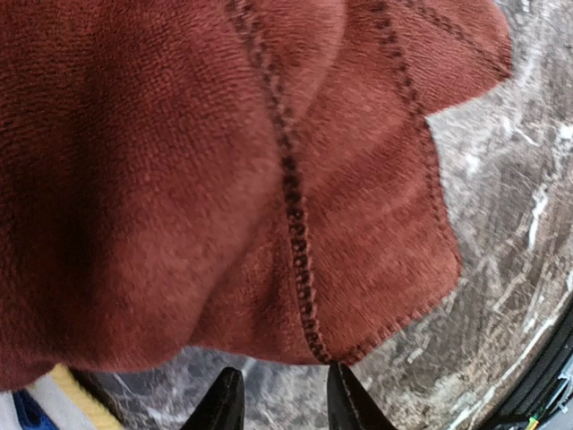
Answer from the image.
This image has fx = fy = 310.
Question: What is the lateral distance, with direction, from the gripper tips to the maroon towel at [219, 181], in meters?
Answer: left 0.017 m

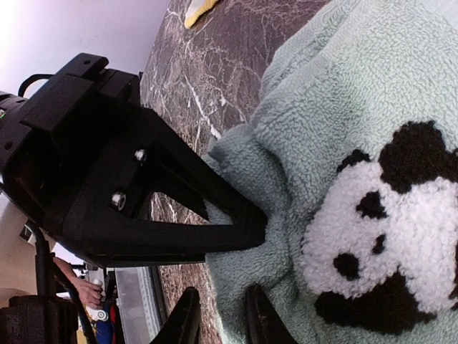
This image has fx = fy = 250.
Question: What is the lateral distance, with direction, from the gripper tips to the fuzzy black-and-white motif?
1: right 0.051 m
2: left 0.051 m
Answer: 1

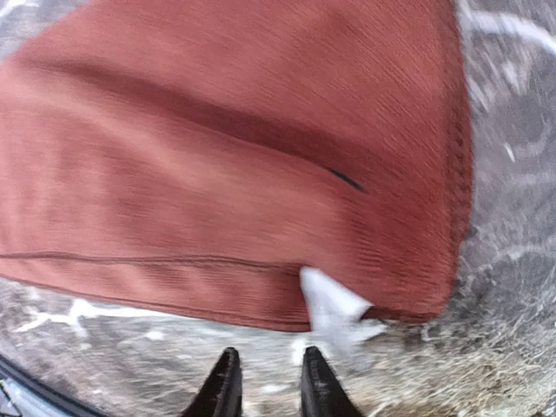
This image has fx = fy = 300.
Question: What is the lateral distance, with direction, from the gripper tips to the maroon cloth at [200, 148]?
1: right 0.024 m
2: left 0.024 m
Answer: 2

